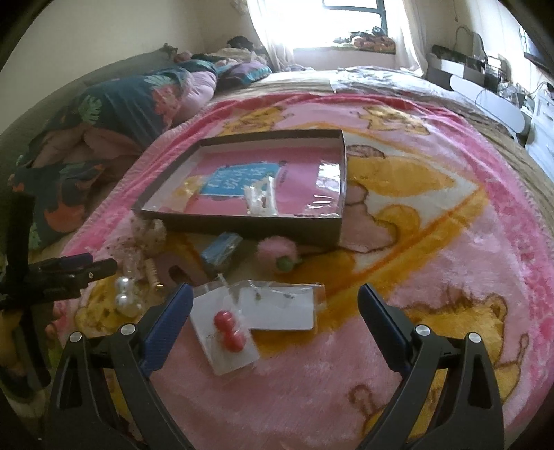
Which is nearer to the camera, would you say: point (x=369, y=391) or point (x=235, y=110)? point (x=369, y=391)
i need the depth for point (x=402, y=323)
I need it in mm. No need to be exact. 73mm
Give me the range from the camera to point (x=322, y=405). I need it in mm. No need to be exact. 111mm
